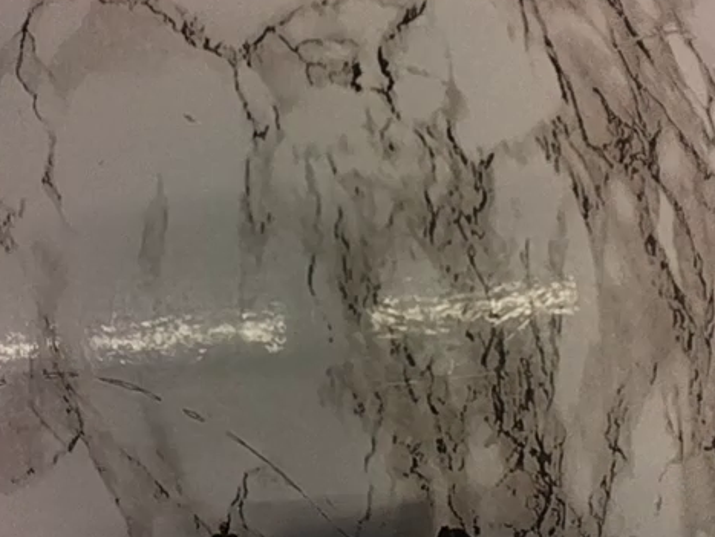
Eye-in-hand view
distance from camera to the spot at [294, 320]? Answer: 10.5 cm
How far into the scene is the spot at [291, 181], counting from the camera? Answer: 10.7 cm
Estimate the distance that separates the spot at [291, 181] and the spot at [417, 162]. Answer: 2.6 cm
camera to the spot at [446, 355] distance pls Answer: 10.6 cm
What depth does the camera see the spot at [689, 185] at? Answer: 11.2 cm
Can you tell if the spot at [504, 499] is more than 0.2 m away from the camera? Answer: no
